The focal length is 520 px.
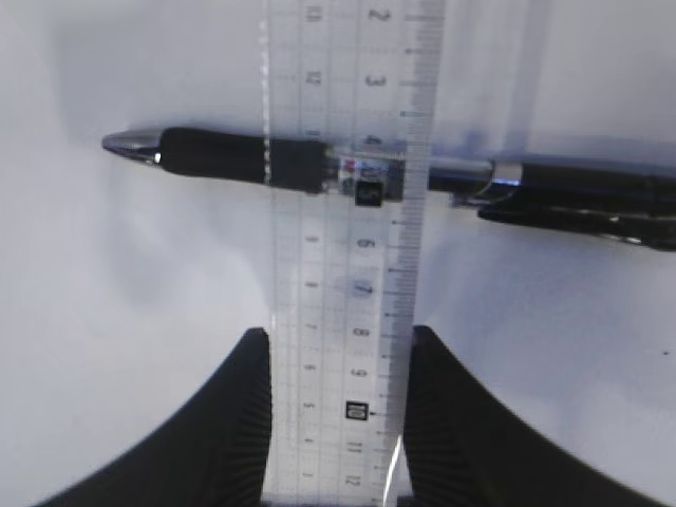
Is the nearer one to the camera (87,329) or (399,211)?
(399,211)

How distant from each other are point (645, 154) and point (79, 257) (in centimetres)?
14.4

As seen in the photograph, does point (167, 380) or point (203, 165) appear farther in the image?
point (167, 380)

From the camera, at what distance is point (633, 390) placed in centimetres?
13.3

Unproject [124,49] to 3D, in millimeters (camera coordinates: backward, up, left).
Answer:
(-123, 43, 51)

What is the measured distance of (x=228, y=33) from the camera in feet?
0.386

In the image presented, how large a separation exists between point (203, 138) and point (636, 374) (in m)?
0.122

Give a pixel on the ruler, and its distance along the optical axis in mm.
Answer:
(350, 210), 116 mm

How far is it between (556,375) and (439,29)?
0.091 meters

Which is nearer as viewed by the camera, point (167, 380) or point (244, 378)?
point (244, 378)

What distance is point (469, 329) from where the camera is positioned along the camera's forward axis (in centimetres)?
13.4

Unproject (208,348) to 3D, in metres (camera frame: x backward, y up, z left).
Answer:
(-0.150, -0.033, 0.038)

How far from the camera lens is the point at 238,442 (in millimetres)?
81

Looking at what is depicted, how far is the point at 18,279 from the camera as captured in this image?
0.500ft

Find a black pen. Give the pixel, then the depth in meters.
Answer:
(242, 158), 0.120 meters

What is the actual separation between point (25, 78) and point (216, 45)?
5.1 centimetres

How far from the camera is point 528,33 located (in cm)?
10.8

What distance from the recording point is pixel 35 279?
151mm

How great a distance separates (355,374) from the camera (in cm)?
13.2
